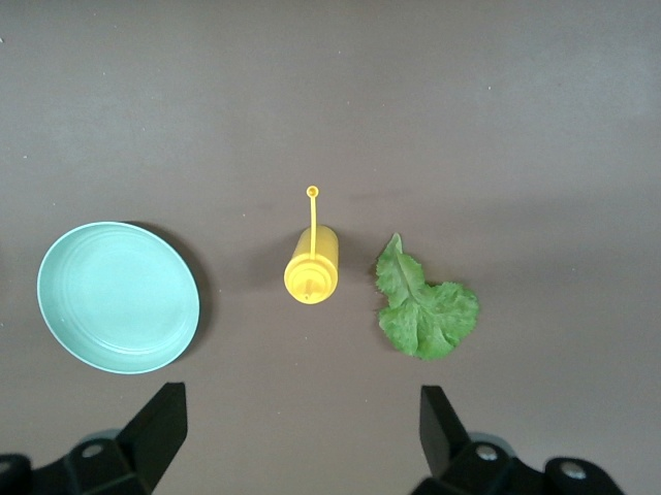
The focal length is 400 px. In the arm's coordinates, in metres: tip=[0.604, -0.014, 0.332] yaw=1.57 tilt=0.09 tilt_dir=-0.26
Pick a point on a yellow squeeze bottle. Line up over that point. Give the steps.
Yellow squeeze bottle: pixel (311, 272)
Where the gripper would land: (323, 275)
Offset right in the image ≈ -0.009 m
Offset up in the image ≈ 0.002 m
Image right, in the arm's axes = (cos(yaw), sin(yaw)) = (cos(1.57), sin(1.57)) = (0.001, 1.000)
Image up, in the arm's axes = (-sin(yaw), cos(yaw)) = (-1.000, 0.001)
Move = offset right × image right + offset up × image up = -0.009 × (0.001, 1.000) + 0.002 × (-1.000, 0.001) = (-0.002, -0.009) m
New position = tip + move = (0.604, -0.014) + (-0.002, -0.009) = (0.602, -0.023) m
Length of the move = √((-0.002)² + (-0.009)²) = 0.009 m
Already lined up (within 0.02 m)? 0.009 < 0.02, so yes
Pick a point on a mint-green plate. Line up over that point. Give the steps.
Mint-green plate: pixel (118, 296)
Where the gripper would land: (323, 275)
Offset right in the image ≈ -0.266 m
Offset up in the image ≈ -0.066 m
Image right, in the arm's axes = (cos(yaw), sin(yaw)) = (cos(1.57), sin(1.57)) = (0.001, 1.000)
Image up, in the arm's axes = (-sin(yaw), cos(yaw)) = (-1.000, 0.001)
Move = offset right × image right + offset up × image up = -0.266 × (0.001, 1.000) + (-0.066) × (-1.000, 0.001) = (0.066, -0.266) m
New position = tip + move = (0.604, -0.014) + (0.066, -0.266) = (0.670, -0.280) m
Length of the move = √(0.066² + (-0.266)²) = 0.274 m
Already lined up (within 0.02 m)? 0.274 ≥ 0.02, so no
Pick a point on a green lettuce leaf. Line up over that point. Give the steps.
Green lettuce leaf: pixel (426, 320)
Where the gripper would land: (323, 275)
Offset right in the image ≈ 0.122 m
Offset up in the image ≈ -0.100 m
Image right, in the arm's axes = (cos(yaw), sin(yaw)) = (cos(1.57), sin(1.57)) = (0.001, 1.000)
Image up, in the arm's axes = (-sin(yaw), cos(yaw)) = (-1.000, 0.001)
Move = offset right × image right + offset up × image up = 0.122 × (0.001, 1.000) + (-0.100) × (-1.000, 0.001) = (0.100, 0.122) m
New position = tip + move = (0.604, -0.014) + (0.100, 0.122) = (0.704, 0.108) m
Length of the move = √(0.100² + 0.122²) = 0.158 m
Already lined up (within 0.02 m)? 0.158 ≥ 0.02, so no
